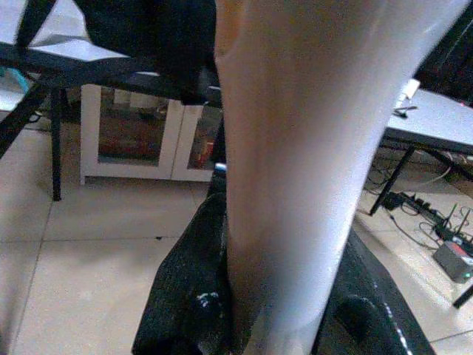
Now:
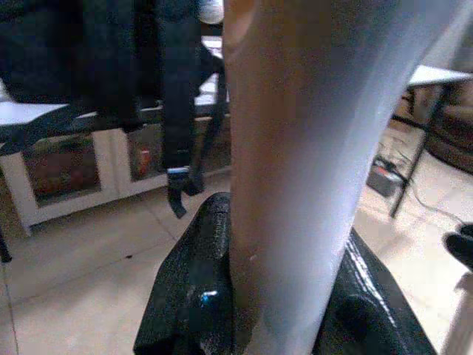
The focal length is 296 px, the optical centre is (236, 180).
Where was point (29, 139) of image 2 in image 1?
[79, 77]
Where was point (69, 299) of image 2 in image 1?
[91, 256]
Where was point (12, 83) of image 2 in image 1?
[90, 20]
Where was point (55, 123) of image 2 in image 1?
[113, 71]
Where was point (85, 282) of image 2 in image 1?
[111, 246]
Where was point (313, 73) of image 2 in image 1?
on the gripper
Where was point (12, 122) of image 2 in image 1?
[73, 57]
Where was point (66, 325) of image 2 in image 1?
[79, 280]
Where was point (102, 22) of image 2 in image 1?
out of view
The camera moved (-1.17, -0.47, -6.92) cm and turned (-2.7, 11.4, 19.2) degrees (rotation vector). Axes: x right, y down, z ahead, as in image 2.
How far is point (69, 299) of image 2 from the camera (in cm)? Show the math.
Same point in image 1: (91, 256)
Lens distortion: small
With the camera's turn undone = (91, 256) rotated by (2.7, -11.4, -19.2) degrees = (50, 308)
Shift in x = 50 - 69 = -19 px
Pixels from centre = 50 - 236 = -186 px
Depth = (focal length * move right - pixels from centre * move ahead) / shift = (296 * (-1.17) - (-186) * (-6.92)) / (-19) = (-346.32 - 1287.12) / (-19) = -1633.44 / (-19) = 86.0 cm
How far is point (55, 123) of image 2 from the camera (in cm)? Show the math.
Same point in image 1: (113, 71)
Lens distortion: small
With the camera's turn undone = (113, 71) rotated by (2.7, -11.4, -19.2) degrees = (-3, 104)
Shift in x = -3 - 55 = -58 px
Pixels from centre = -3 - 236 = -239 px
Depth = (focal length * move right - pixels from centre * move ahead) / shift = (296 * (-1.17) - (-239) * (-6.92)) / (-58) = (-346.32 - 1653.88) / (-58) = -2000.2 / (-58) = 34.5 cm
